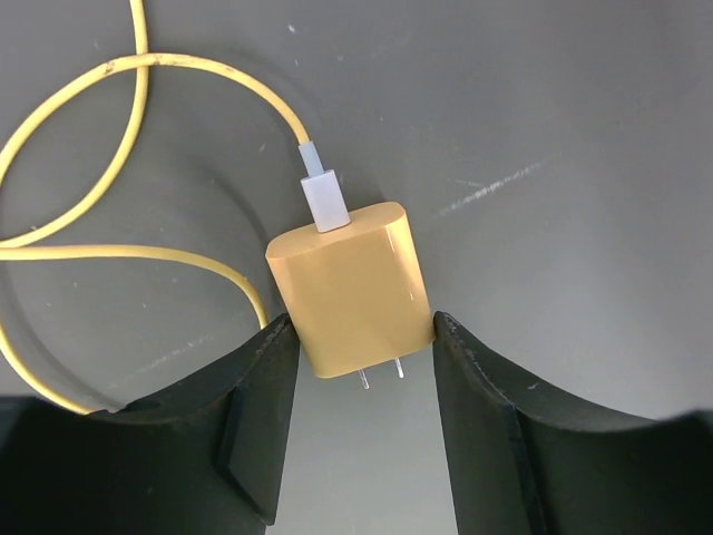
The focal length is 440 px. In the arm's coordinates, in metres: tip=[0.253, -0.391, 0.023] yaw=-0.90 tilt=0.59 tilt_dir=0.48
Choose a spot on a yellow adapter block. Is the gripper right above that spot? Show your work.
Yellow adapter block: pixel (350, 281)
Spot straight below the gripper: (364, 324)
Offset right in the picture: about -0.006 m
Offset up in the picture: about 0.023 m
Picture right, in the arm's axes = (cos(yaw), sin(yaw)) = (cos(-0.90), sin(-0.90)) = (0.622, -0.783)
Picture up, in the arm's axes = (-sin(yaw), cos(yaw)) = (0.783, 0.622)
Move = offset right * picture right + offset up * picture up = -0.006 * (0.622, -0.783) + 0.023 * (0.783, 0.622) = (0.014, 0.019) m
Goal = tip + move = (0.253, -0.391) + (0.014, 0.019) = (0.267, -0.372) m
Length of the move = sqrt(0.014^2 + 0.019^2) = 0.024 m
Lined up (within 0.02 m)? 0.024 >= 0.02, so no
